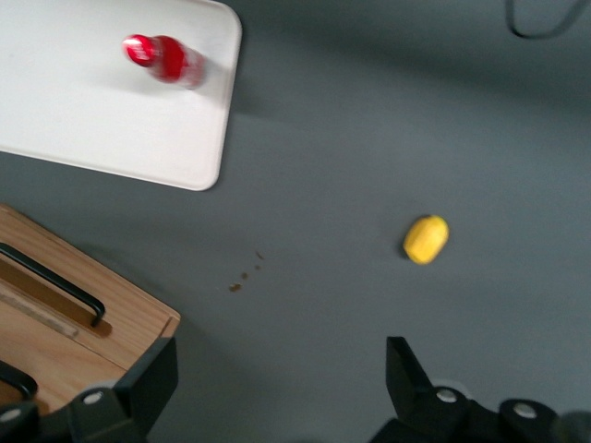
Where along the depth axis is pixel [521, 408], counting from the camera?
89 mm.
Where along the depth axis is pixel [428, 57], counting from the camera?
521 mm.
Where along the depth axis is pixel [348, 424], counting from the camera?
709 mm.
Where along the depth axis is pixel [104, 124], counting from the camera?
525 mm.
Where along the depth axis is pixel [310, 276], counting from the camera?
614 mm.
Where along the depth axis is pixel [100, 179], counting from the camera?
549 mm.
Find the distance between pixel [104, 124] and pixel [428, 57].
489 mm.
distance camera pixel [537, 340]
674 mm.
